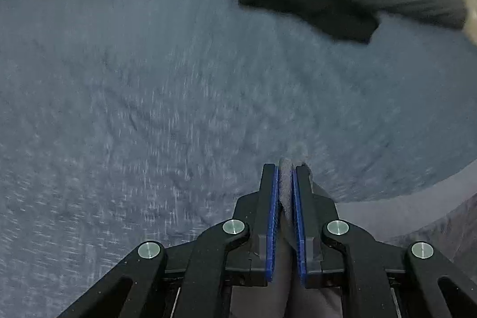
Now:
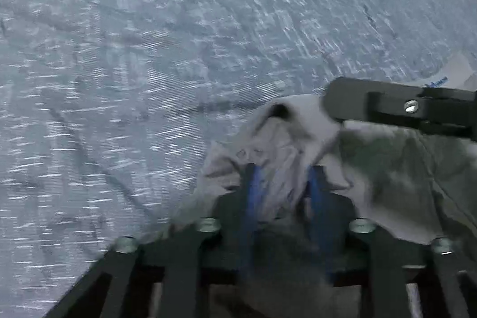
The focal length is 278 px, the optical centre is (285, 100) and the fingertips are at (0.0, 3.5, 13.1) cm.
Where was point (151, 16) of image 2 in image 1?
[228, 138]
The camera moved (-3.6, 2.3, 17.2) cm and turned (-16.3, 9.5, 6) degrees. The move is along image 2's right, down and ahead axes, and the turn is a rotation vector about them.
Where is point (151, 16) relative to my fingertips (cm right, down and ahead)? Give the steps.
In image 1: (228, 138)
Lens distortion: too large to triangulate
Estimated depth ≈ 18.7 cm
Right of the camera ≈ -10.2 cm
Down from the camera ≈ -6.4 cm
From the fingertips = (right, down, depth) - fingertips = (-10.2, -6.4, 18.7) - (0.0, 3.5, 13.1) = (-10.2, -9.9, 5.6) cm
Between the fingers? no
